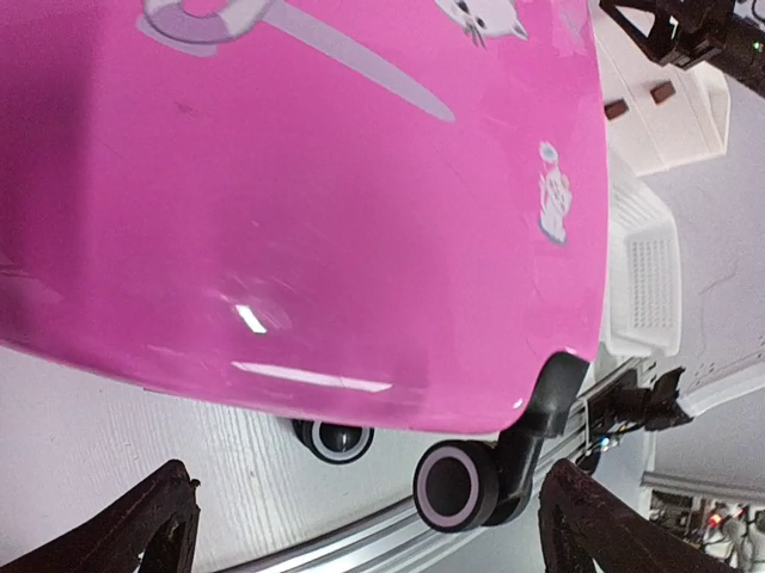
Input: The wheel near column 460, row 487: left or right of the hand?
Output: right
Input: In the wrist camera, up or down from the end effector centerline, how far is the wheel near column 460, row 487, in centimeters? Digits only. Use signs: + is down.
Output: 9.4
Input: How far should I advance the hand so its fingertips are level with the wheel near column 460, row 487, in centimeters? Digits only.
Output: 6.6
